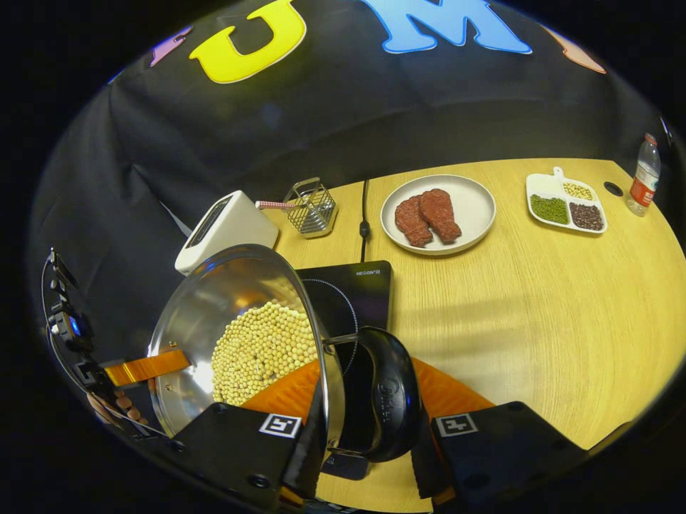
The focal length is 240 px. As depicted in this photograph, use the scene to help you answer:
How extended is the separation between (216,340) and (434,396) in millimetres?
238

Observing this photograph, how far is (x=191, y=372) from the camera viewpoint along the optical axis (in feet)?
0.66

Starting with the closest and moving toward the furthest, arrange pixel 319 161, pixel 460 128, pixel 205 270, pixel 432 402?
1. pixel 432 402
2. pixel 205 270
3. pixel 460 128
4. pixel 319 161

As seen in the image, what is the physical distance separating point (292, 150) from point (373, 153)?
0.18 metres

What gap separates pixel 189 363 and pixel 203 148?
56.3 cm

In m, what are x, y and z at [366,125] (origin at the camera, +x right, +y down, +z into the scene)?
(0.038, -0.292, 0.378)

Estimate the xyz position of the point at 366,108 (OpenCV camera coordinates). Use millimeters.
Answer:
(34, -317, 346)

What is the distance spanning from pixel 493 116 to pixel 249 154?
1.786 feet

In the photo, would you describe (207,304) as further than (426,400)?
Yes

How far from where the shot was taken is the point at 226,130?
1.360 feet

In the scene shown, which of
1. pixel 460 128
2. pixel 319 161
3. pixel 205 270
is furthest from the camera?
pixel 319 161

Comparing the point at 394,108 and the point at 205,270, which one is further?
the point at 394,108

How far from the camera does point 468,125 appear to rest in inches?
12.64

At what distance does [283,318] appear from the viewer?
197 millimetres

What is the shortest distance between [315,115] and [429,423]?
0.51m

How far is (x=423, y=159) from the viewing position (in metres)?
0.41

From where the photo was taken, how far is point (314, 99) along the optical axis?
0.34m

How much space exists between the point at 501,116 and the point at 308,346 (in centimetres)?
51.7

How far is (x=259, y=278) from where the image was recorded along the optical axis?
0.671ft

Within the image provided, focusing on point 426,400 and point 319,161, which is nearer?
point 426,400

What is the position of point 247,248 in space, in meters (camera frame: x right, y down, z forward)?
(-0.081, -0.009, 0.182)

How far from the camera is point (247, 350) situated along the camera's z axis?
192 mm

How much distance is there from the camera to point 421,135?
0.37 meters
